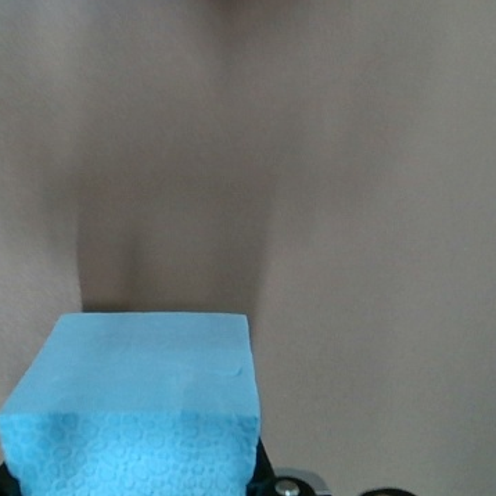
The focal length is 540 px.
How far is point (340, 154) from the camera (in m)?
0.177
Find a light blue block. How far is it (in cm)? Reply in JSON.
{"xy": [128, 428], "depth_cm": 11.6}
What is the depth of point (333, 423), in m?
0.215
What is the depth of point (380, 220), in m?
0.187
